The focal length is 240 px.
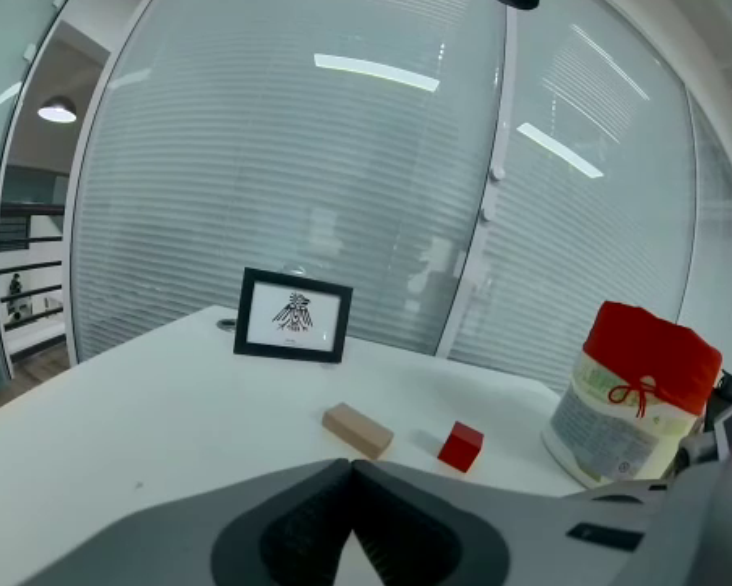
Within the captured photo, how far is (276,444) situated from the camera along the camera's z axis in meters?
0.155

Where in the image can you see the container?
(635, 395)

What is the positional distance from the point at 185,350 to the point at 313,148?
1.454 ft

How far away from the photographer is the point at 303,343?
1.027 ft

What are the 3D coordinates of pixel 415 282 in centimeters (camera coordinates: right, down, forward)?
(10.4, -2.3, 51.9)

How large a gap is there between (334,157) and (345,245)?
0.181 metres

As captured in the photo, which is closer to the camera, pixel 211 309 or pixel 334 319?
pixel 334 319

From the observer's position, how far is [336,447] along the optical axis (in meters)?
0.170

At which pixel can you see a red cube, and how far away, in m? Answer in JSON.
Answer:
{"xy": [462, 447], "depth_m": 0.176}

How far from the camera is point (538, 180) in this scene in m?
0.506

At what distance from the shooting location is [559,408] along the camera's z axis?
244mm

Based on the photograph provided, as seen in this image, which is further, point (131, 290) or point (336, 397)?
point (131, 290)

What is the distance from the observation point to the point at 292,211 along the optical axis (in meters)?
0.482

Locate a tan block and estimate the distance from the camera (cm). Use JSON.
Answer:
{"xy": [357, 429], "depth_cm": 18.0}

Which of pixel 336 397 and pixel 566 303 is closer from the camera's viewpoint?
pixel 336 397

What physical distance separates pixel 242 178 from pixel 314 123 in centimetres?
18.8

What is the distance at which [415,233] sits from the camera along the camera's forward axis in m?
0.507

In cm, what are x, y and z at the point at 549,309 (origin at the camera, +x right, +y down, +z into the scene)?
(46.4, 2.7, 54.5)

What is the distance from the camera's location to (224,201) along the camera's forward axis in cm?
46.7

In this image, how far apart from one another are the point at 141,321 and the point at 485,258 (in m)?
0.838
